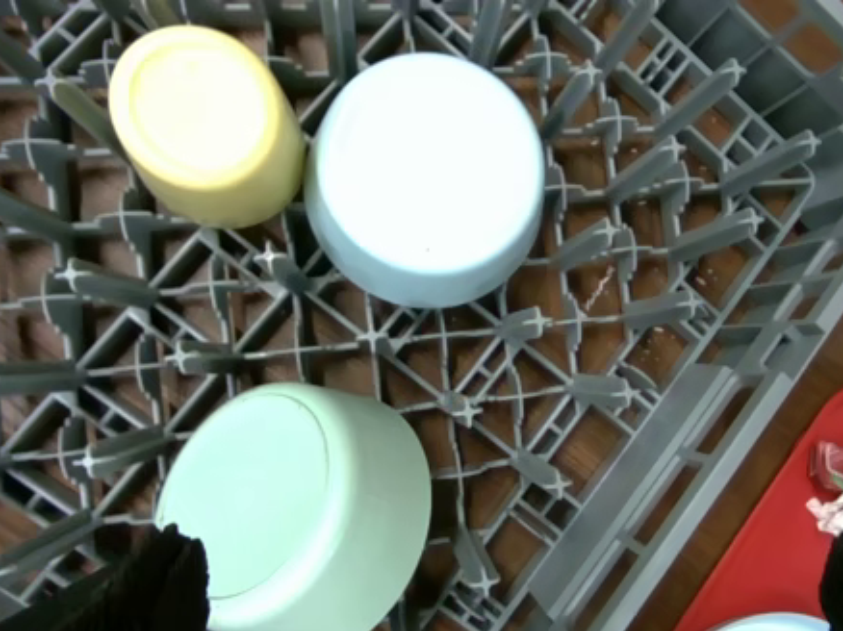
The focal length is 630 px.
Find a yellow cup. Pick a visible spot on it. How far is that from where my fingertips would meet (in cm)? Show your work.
Where the fingertips would meet: at (507, 568), depth ≈ 9.5 cm
Yellow cup: at (203, 118), depth ≈ 22.0 cm
Ahead = object depth - fingertip depth = 22.0 - 9.5 = 12.5 cm
Right of the fingertips ≈ -10.9 cm
Down from the fingertips ≈ -11.5 cm
Total distance = √(ahead² + right² + down²) = √(12.5² + (-10.9)² + (-11.5)²) = 20.2 cm
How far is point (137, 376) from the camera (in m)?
0.312
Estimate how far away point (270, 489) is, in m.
0.241
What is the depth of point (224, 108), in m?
0.222
